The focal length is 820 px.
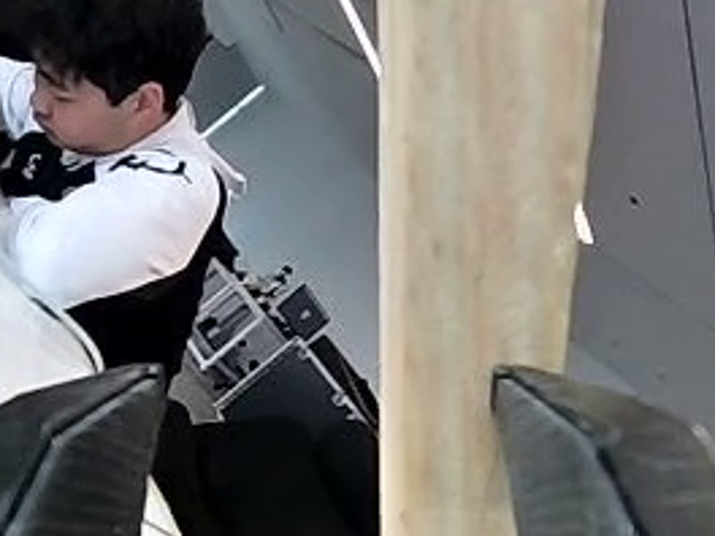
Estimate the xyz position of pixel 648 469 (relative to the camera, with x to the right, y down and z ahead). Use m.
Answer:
(0.024, 0.017, 0.067)

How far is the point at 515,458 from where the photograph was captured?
86mm

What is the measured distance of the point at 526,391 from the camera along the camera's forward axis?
84 millimetres

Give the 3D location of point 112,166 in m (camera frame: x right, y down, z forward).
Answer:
(-0.306, -0.125, 1.018)

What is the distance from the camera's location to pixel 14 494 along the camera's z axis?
0.06m

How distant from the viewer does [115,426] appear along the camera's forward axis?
0.261 feet

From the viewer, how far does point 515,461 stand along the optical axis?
0.282ft

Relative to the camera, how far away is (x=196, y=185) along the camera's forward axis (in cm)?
106.4

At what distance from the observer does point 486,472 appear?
113 millimetres

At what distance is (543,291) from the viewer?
108 mm

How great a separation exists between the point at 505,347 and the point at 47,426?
0.06 meters

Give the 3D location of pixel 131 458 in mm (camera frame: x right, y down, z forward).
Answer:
(-24, 20, 84)

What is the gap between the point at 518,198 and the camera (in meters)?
0.10
